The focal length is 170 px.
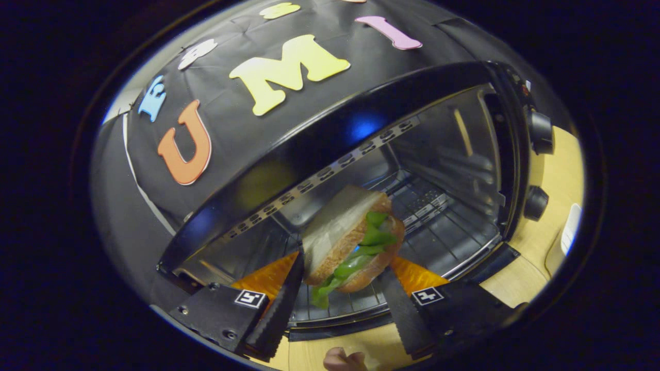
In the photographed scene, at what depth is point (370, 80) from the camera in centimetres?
43.6

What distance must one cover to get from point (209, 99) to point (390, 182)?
67.8cm

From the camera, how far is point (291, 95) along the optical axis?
43.7 cm

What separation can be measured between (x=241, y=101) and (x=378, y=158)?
492mm

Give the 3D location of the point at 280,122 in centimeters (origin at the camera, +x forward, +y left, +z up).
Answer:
(45.4, 15.6, 23.1)

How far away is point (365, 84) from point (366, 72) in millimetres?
56

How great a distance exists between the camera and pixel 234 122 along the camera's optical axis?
1.442ft

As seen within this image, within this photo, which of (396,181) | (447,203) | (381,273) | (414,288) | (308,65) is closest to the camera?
(414,288)

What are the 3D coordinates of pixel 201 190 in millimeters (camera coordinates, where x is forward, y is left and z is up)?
(464, 467, -6)

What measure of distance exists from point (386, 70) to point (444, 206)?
1.857ft

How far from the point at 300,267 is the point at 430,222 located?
15.7cm

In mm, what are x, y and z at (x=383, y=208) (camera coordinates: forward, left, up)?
(108, -36, -15)

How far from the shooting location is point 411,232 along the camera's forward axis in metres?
0.183

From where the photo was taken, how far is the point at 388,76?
0.428 metres

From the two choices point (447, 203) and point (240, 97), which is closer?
point (447, 203)

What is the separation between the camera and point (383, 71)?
0.423 m

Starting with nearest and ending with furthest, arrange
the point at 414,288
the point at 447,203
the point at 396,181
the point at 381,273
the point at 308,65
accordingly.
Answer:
1. the point at 414,288
2. the point at 381,273
3. the point at 447,203
4. the point at 396,181
5. the point at 308,65

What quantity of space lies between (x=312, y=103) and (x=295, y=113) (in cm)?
6.5

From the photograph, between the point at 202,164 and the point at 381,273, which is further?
the point at 202,164

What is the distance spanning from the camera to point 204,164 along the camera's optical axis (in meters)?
0.456

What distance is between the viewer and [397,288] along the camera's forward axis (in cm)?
7.4

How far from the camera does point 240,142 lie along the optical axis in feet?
1.492

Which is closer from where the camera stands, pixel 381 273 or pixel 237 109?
pixel 381 273
